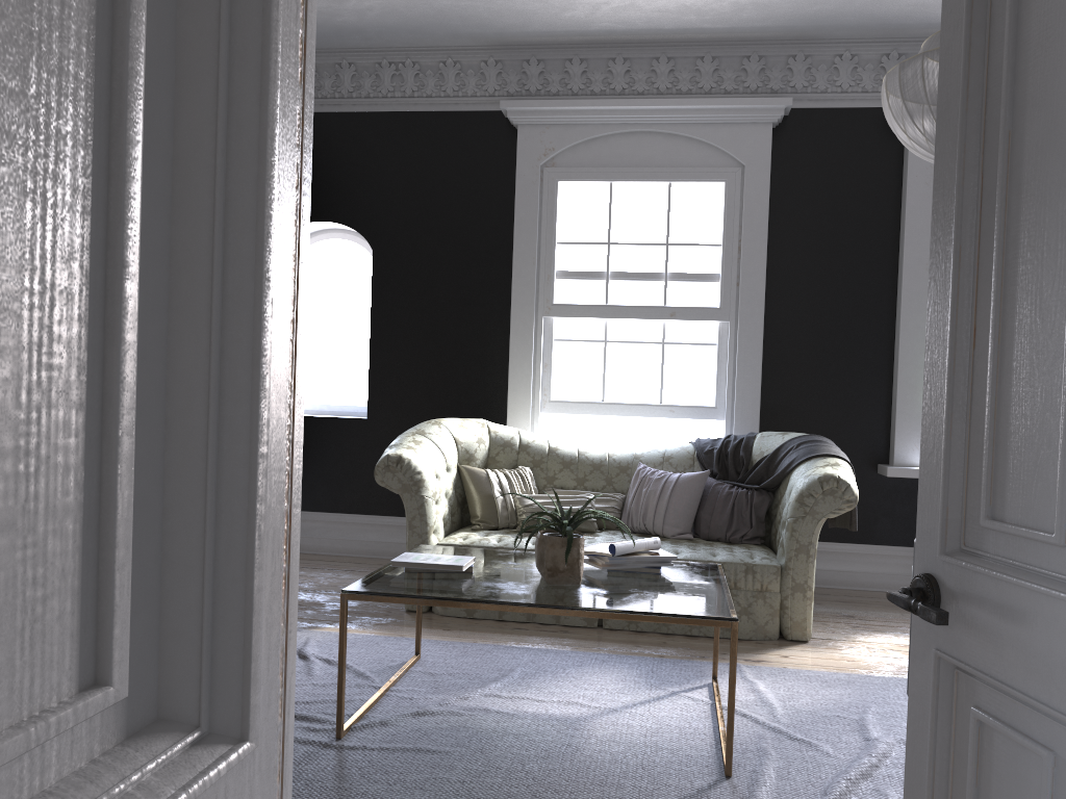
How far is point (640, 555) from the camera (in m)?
4.054
